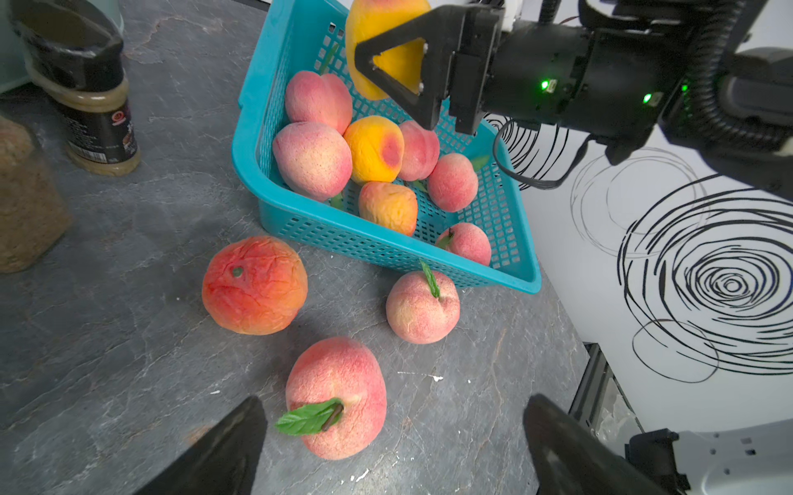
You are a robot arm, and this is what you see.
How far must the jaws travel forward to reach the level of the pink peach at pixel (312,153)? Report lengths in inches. The pink peach at pixel (312,153): 7.9 in.
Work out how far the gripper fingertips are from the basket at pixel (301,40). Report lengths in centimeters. Roughly 35.9 cm.
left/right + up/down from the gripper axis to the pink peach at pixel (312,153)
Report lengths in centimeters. In the gripper's own frame, pointing the fingers straight at the pink peach at pixel (312,153) calls for a shift of 7.4 cm to the left and 4.8 cm up.
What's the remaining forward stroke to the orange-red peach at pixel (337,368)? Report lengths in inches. 3.1 in ahead.
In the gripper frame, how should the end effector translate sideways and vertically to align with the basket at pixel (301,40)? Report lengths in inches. Aligning the claw with the basket at pixel (301,40) in the tool frame takes 4.0 in to the left and 5.7 in up.
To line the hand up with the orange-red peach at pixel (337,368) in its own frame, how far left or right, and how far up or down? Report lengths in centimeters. The gripper should go 4.0 cm to the left and 7.1 cm down.
